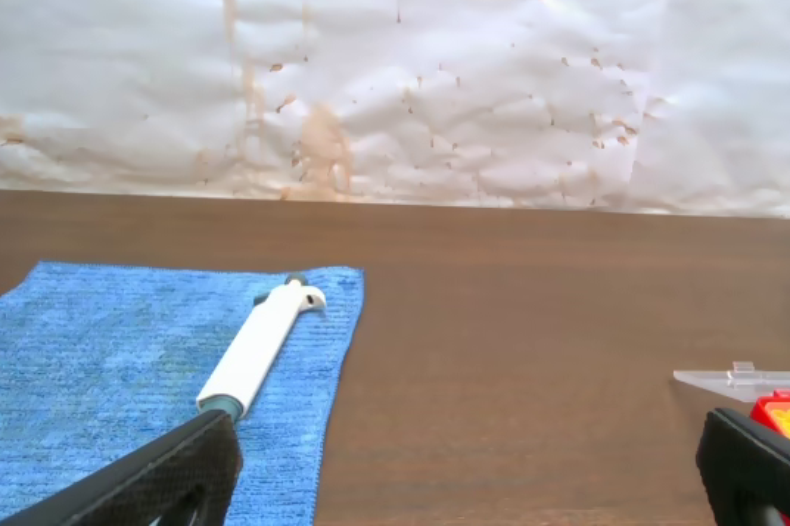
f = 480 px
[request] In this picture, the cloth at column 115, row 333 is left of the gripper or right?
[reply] Should be left.
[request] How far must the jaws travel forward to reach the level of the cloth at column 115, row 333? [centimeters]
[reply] Estimated 21.1 cm.
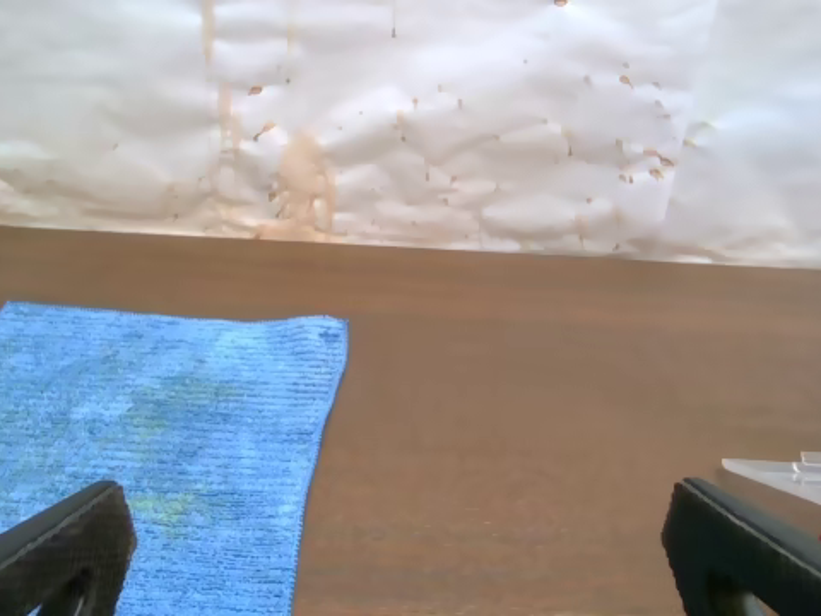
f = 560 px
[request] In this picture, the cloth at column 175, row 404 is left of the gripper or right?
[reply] Should be left.
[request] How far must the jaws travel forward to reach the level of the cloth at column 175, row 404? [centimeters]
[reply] Estimated 22.3 cm.
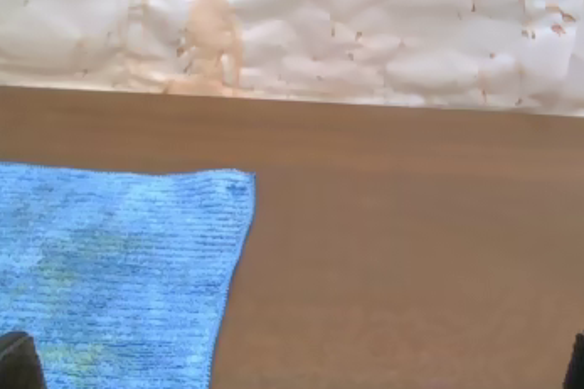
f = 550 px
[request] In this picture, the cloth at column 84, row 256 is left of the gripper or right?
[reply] Should be left.
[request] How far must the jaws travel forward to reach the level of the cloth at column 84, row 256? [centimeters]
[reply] Estimated 22.3 cm.
